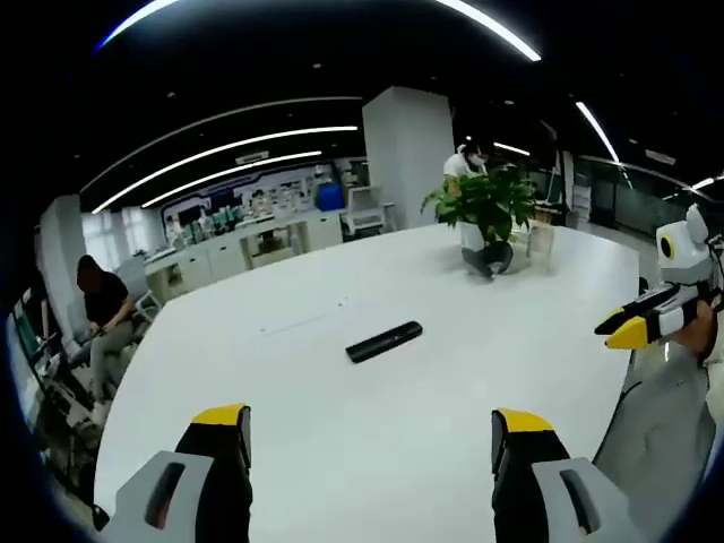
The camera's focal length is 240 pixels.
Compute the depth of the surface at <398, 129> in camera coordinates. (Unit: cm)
Roughly 229.8 centimetres.
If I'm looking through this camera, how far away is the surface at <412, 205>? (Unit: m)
Around 2.688 metres.
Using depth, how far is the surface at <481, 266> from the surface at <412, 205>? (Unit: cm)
roughly 227.9 centimetres
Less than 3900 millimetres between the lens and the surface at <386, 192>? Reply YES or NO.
YES
